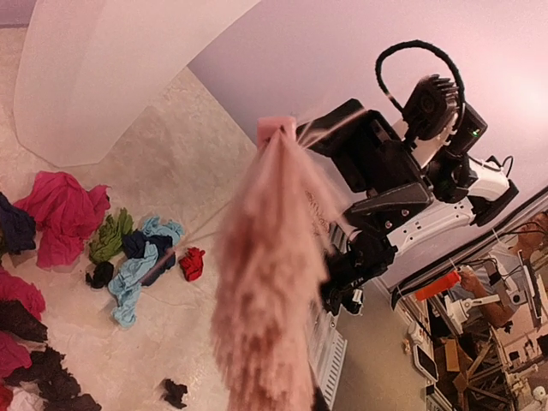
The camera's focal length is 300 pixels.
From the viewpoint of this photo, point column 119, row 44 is 20 cm away.
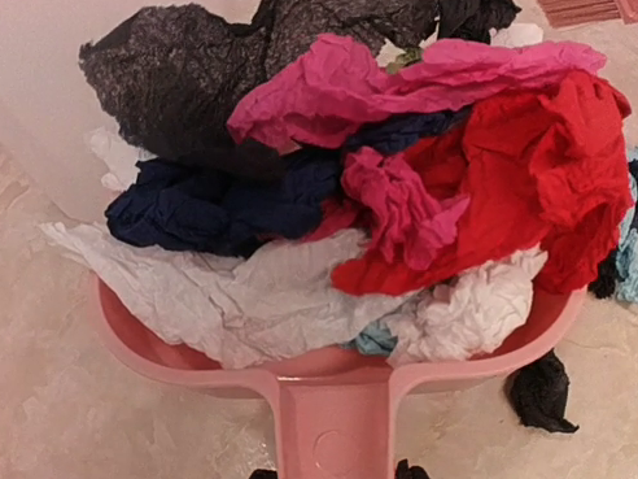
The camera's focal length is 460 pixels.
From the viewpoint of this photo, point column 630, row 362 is 23 cm away.
